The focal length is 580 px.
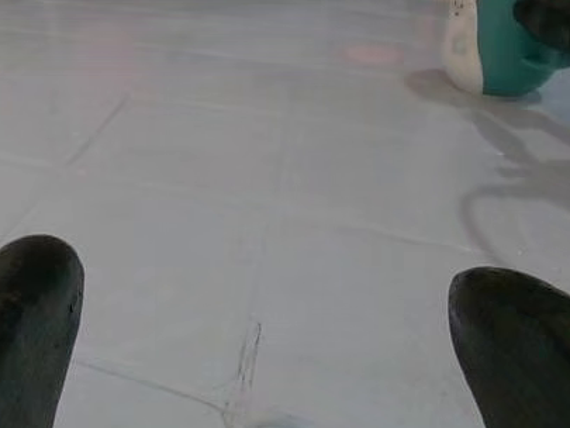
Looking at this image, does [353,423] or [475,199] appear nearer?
[353,423]

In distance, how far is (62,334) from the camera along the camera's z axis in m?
0.088

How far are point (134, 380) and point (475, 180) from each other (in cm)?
20.8

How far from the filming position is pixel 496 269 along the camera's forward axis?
0.100 m

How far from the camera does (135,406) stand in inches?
6.55

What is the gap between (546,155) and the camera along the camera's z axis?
0.341 meters

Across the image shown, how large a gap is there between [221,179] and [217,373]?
130mm

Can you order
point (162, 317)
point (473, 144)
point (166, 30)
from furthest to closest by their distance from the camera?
point (166, 30) > point (473, 144) > point (162, 317)

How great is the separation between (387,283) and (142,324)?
9.6 centimetres

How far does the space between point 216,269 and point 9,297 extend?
0.153 meters

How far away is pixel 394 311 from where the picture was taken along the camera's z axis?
0.213 meters

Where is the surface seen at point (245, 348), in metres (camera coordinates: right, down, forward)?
(-0.013, 0.045, 0.191)

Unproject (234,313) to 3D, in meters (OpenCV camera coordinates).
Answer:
(-0.018, 0.036, 0.205)

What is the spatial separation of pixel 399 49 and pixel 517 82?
0.132 metres

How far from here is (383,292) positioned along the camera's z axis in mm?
222

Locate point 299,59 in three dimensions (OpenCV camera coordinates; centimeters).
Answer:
(1.1, -12.1, 46.2)

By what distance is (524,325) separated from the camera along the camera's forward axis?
0.270 ft

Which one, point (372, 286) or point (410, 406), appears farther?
point (372, 286)

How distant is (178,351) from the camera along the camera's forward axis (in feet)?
0.613

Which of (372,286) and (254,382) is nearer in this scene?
(254,382)

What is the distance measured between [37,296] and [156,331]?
0.120 meters

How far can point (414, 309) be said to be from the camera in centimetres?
21.5

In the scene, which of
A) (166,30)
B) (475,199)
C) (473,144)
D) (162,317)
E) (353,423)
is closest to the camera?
(353,423)
